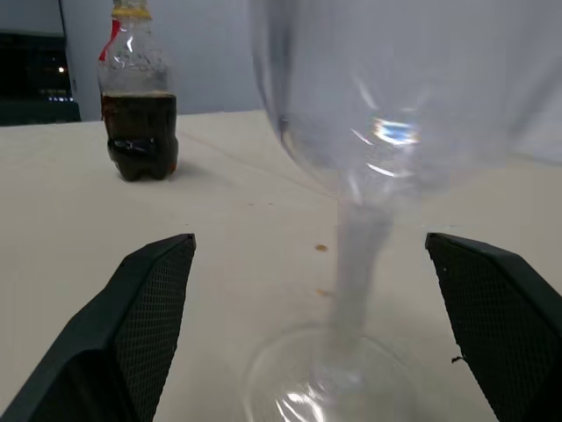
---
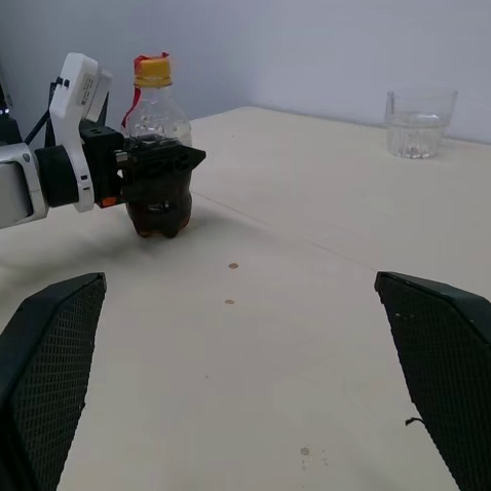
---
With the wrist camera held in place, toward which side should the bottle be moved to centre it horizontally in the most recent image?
right
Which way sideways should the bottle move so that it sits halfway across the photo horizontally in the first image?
right
